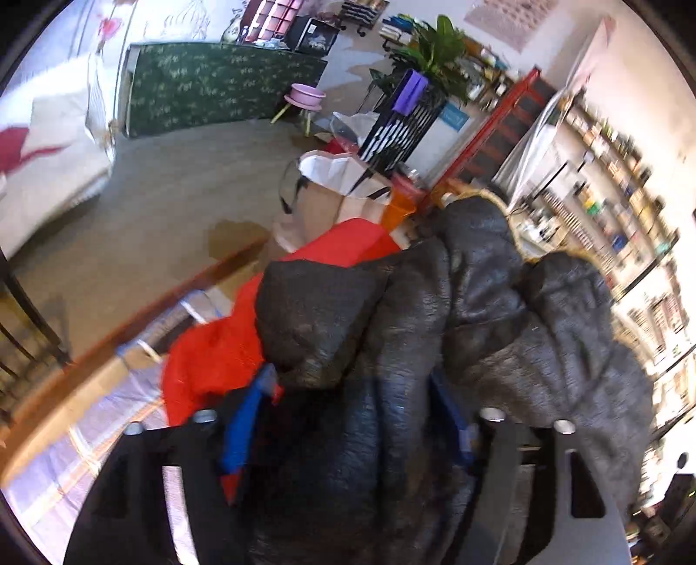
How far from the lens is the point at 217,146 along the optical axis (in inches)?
59.23

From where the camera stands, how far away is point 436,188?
1.618 metres

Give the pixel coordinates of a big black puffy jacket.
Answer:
(456, 313)

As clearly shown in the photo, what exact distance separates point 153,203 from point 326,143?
1.666m

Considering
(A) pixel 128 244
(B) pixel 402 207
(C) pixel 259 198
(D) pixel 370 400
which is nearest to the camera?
(D) pixel 370 400

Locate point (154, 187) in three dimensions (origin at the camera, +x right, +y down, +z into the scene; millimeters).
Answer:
(-1041, -565, 1076)

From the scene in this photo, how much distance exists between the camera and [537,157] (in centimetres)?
136.3

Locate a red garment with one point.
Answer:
(208, 351)

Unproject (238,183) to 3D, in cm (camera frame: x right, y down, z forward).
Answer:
(-64.6, -64.1, 138.7)

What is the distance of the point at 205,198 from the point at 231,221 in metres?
0.227

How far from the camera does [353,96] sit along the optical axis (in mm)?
1988

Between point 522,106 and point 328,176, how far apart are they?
67.27 inches

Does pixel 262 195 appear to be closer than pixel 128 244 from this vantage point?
No

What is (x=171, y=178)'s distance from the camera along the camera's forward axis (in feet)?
3.826

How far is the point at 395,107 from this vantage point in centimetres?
112.6

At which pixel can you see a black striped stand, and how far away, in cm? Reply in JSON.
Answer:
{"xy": [401, 130], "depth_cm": 151.7}

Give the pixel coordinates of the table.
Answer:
(65, 434)

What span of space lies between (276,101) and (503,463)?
2.659 metres

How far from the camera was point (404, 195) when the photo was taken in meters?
1.882

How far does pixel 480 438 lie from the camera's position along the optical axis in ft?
0.220

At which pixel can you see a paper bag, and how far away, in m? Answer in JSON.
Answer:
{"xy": [330, 204], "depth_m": 0.685}

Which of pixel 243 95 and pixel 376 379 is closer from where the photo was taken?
pixel 376 379
